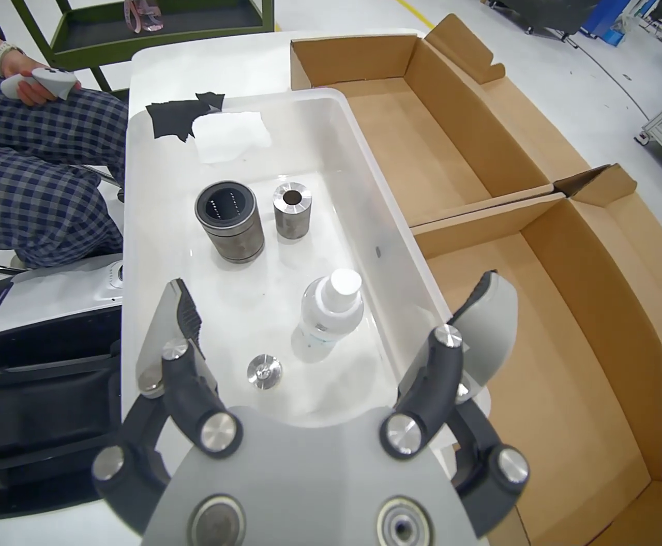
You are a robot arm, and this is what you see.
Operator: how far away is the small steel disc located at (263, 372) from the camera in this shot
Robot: Close to 22.6 cm.
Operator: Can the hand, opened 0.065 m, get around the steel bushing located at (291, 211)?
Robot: Yes
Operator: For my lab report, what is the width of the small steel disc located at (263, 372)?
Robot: Looks like 3.2 cm.
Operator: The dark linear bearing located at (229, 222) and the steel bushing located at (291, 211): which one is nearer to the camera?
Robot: Going with the dark linear bearing.
